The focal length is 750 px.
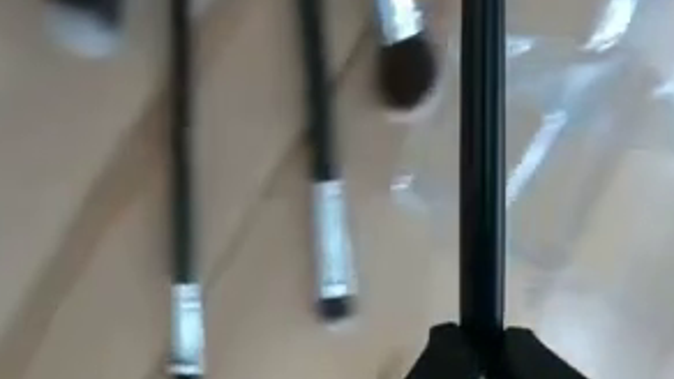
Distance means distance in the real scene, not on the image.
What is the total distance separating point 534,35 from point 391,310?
0.368 ft

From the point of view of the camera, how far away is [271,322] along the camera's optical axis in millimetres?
249

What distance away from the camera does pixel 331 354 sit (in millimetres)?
262

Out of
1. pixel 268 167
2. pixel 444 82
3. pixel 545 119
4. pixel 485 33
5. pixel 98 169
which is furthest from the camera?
pixel 545 119

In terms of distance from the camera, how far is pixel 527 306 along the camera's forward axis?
300mm

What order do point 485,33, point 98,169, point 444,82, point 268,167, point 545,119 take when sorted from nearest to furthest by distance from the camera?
1. point 485,33
2. point 98,169
3. point 268,167
4. point 444,82
5. point 545,119

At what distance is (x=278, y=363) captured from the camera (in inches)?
9.99

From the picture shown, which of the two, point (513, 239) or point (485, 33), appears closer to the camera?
point (485, 33)

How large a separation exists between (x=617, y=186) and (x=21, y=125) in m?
0.225

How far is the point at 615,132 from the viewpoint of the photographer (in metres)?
0.300

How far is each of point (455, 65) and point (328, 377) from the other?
0.118m

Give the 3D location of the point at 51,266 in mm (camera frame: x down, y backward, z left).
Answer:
(22, -216, 78)

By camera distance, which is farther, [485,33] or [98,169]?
[98,169]

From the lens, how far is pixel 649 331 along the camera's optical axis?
340 millimetres

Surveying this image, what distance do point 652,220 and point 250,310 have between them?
18.8 centimetres

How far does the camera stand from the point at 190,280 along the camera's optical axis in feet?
0.764

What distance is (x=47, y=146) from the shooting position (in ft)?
0.683

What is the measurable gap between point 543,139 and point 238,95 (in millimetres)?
121

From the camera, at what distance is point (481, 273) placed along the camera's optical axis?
0.103m

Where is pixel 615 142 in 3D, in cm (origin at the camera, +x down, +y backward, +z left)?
(-2.0, -30.1, -11.5)

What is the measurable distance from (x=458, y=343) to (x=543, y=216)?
0.206 meters

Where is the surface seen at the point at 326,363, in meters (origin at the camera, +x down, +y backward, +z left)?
(0.061, -0.263, 0.003)

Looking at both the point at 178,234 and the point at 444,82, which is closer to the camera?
the point at 178,234
